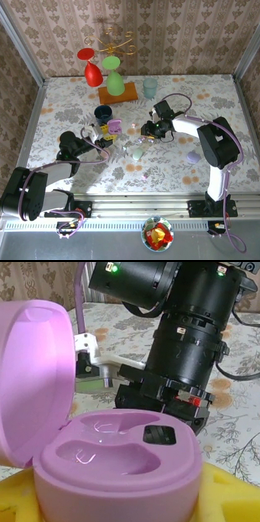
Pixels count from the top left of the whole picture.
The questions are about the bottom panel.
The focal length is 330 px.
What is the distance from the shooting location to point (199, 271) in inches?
10.30

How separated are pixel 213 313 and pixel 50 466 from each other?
227 millimetres

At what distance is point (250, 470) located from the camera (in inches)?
13.16

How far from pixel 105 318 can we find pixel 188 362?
526 millimetres

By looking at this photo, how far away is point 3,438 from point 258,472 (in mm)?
315

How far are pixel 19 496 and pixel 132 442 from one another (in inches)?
1.11

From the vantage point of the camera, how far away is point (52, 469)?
67 millimetres

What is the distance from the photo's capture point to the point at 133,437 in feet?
0.271

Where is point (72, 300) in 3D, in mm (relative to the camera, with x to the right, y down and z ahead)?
(-156, -248, 862)

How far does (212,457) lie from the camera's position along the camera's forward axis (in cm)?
35.4

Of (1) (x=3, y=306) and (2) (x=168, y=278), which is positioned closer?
(1) (x=3, y=306)

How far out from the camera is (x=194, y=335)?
26.3cm

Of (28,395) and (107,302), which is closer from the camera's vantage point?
(28,395)

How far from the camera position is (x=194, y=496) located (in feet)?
0.233

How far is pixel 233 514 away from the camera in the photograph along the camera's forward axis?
0.073 metres

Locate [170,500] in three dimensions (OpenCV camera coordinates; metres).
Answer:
(0.008, 0.021, 0.065)

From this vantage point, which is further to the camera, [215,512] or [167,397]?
[167,397]

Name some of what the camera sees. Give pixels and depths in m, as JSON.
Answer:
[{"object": "open charging case", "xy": [122, 452], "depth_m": 0.079}]
